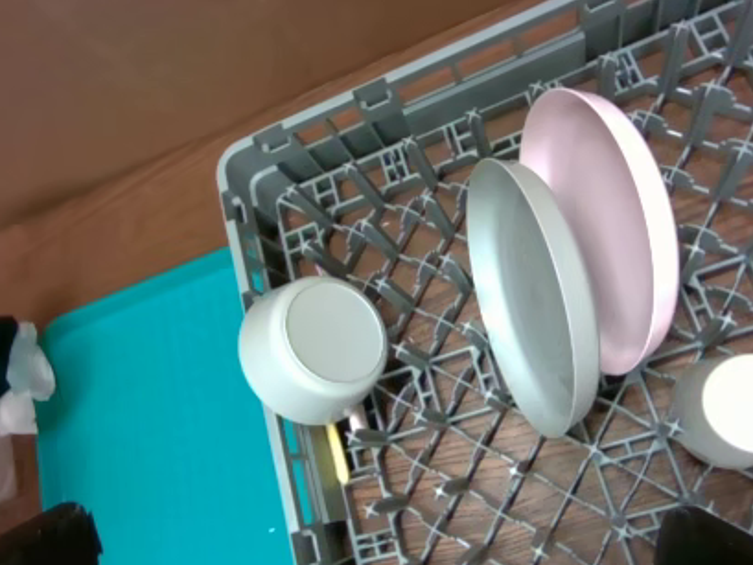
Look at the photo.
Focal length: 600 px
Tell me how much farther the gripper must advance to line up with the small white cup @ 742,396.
8.7 inches
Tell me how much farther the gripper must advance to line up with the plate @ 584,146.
12.6 inches
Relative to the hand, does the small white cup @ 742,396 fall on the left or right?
right
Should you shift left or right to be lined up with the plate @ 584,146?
right
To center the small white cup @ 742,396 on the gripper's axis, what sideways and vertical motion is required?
right: 8.2 inches and down: 4.4 inches
